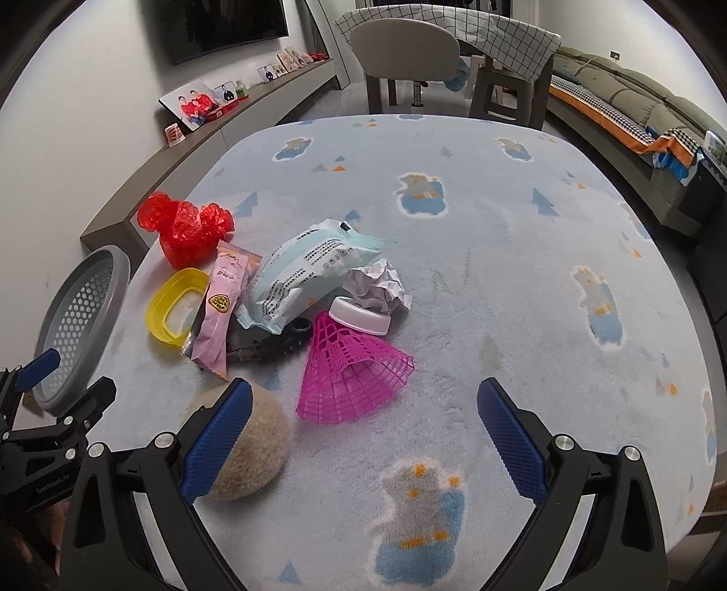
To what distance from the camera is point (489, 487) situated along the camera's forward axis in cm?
12.9

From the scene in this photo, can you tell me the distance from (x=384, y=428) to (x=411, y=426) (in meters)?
0.016

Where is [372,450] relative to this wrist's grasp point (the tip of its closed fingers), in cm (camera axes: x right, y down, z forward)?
(0.3, 4.6, 2.1)

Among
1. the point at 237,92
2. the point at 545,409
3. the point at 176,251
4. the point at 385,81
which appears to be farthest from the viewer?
the point at 385,81

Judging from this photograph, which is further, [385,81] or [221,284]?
[385,81]

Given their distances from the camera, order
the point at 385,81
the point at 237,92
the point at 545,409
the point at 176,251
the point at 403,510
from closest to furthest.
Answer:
the point at 403,510, the point at 545,409, the point at 176,251, the point at 237,92, the point at 385,81

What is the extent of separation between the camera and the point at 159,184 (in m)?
0.568

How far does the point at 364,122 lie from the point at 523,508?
1.827ft

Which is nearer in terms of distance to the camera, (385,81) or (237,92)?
(237,92)

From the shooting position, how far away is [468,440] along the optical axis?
0.147 m

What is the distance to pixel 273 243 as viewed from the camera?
0.833ft

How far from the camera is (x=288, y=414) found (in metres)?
0.166

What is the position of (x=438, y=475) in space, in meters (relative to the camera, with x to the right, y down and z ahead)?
(0.043, 0.096, 0.138)

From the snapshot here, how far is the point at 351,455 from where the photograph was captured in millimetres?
150

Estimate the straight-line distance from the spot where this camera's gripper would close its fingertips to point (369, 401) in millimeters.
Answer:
43

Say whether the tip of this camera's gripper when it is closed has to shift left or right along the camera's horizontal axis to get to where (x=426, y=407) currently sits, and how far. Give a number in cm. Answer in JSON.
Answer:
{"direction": "right", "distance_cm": 3.7}

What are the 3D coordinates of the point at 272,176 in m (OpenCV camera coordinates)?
(-0.125, -0.180, 0.331)

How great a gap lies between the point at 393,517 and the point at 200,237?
27.5 cm

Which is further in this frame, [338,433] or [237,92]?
[237,92]

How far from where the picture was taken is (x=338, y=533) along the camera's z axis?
0.123m

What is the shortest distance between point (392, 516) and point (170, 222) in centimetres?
30.4

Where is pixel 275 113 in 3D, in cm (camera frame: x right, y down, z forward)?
(-46.9, -103.1, 114.5)

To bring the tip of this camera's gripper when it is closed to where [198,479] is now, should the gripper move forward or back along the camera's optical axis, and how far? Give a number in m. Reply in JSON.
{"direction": "back", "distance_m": 0.068}

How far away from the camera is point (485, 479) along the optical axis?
132 mm

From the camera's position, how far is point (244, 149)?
41.1 cm

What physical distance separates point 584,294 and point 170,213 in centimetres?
40.0

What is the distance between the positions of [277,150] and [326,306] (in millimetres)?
339
